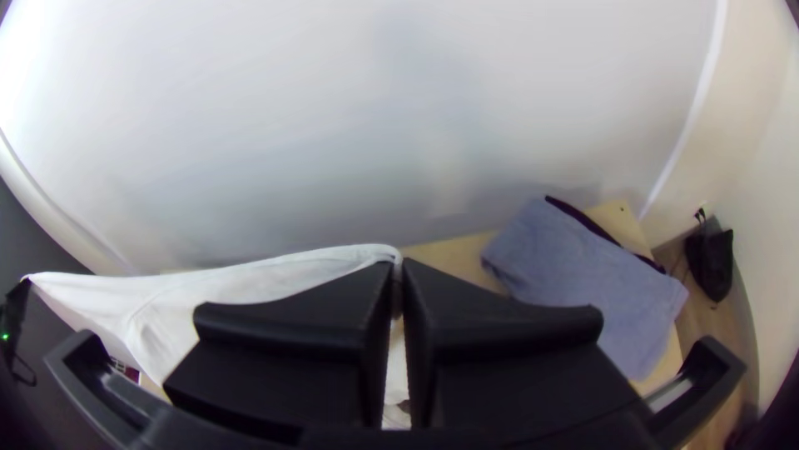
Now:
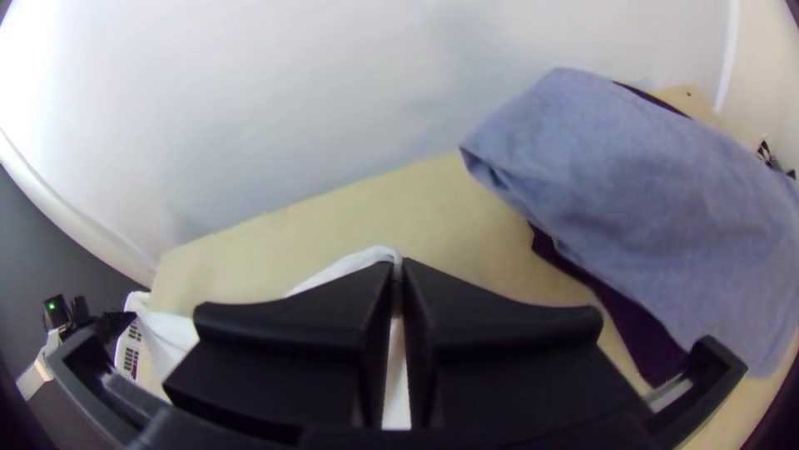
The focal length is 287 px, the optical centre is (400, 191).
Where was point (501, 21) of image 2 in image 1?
[509, 152]
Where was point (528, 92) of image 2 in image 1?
[521, 219]
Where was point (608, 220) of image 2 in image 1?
[552, 300]
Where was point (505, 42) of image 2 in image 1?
[507, 165]
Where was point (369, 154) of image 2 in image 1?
[391, 222]
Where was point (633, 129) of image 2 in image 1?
[574, 254]
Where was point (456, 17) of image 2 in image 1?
[481, 148]
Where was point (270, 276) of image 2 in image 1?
hidden
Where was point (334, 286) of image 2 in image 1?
on the gripper
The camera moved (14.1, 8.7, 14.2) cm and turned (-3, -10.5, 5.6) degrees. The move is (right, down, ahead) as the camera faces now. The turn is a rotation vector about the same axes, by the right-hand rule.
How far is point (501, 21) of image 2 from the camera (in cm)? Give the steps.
Same point in image 1: (509, 152)
Lens distortion: too large to triangulate
Depth by eye ≈ 27.5 cm
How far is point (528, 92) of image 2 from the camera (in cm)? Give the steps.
Same point in image 1: (521, 219)
Lens distortion: too large to triangulate
Depth by eye ≈ 21.8 cm
